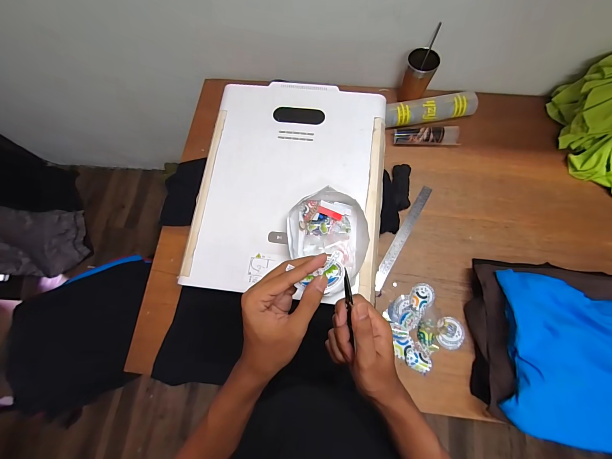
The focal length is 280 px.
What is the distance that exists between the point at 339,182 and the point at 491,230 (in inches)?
17.86

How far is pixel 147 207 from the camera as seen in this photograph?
170.6cm

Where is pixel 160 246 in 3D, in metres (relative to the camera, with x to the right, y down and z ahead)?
(-0.393, 0.046, 0.760)

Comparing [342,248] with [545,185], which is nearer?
[342,248]

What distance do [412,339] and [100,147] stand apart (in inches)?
77.00

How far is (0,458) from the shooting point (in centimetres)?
131.2

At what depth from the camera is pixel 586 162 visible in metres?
0.75

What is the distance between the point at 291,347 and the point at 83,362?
104.8 centimetres

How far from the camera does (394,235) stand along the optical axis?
0.75 m

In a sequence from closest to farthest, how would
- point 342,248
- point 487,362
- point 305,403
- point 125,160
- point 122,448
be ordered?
point 305,403 → point 342,248 → point 487,362 → point 122,448 → point 125,160

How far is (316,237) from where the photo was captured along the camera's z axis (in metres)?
0.57

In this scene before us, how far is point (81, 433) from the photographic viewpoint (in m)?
1.35

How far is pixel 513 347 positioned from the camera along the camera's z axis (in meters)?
0.58

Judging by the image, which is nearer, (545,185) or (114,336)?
(545,185)

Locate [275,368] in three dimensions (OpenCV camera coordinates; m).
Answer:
(-0.032, 0.146, 0.297)

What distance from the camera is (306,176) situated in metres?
0.63

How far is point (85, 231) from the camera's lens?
165.7cm

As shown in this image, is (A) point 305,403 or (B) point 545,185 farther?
(B) point 545,185

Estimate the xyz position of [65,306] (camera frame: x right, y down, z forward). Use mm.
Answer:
(-806, 258, 943)

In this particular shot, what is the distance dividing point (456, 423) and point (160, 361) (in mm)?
1365

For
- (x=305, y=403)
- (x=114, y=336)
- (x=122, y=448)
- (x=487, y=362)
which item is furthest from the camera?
(x=122, y=448)

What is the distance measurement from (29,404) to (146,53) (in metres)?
1.60

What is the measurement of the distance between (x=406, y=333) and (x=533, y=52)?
794 millimetres
